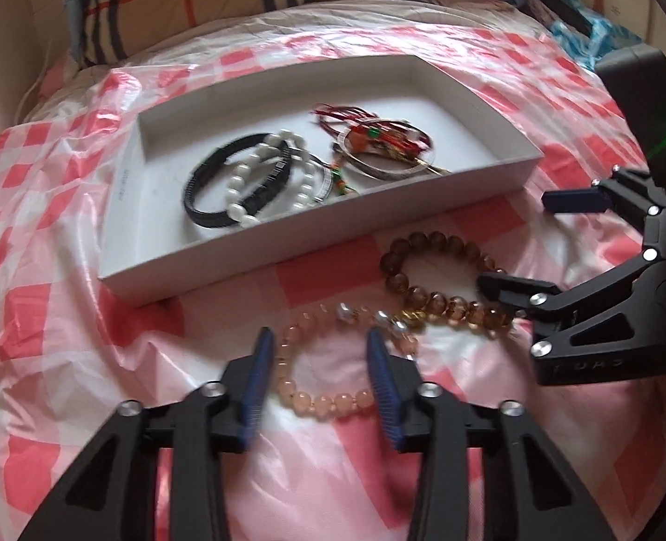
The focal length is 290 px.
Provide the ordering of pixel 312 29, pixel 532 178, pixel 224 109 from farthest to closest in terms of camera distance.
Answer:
1. pixel 312 29
2. pixel 224 109
3. pixel 532 178

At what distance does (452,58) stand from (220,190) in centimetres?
42.3

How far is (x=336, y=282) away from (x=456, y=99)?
0.21 m

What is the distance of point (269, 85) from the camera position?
0.22 metres

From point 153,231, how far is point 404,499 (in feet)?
0.66

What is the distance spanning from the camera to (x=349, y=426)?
0.345ft

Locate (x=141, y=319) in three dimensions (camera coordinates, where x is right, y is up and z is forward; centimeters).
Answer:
(-10.2, -2.7, 12.8)

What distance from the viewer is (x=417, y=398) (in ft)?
0.25

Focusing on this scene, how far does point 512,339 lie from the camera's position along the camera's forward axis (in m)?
0.12

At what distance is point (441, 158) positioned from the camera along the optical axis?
0.20 meters

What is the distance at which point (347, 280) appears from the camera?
14.3 centimetres

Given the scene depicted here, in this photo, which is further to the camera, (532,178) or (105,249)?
(532,178)

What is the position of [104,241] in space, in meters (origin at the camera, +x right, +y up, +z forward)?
(-0.123, 0.015, 0.118)

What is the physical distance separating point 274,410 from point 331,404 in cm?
2.4

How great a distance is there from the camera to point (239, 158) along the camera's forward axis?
0.633ft

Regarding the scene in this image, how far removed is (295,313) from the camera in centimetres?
13.4

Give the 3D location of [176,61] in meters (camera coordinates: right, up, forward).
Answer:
(-0.314, 0.429, 0.405)

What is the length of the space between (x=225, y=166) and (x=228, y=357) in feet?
0.45

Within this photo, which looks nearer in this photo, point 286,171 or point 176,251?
point 176,251

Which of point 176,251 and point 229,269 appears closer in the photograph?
point 176,251

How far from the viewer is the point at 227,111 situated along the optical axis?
0.22 meters

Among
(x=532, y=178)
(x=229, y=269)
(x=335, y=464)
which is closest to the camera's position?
(x=335, y=464)

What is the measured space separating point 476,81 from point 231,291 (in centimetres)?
33.9
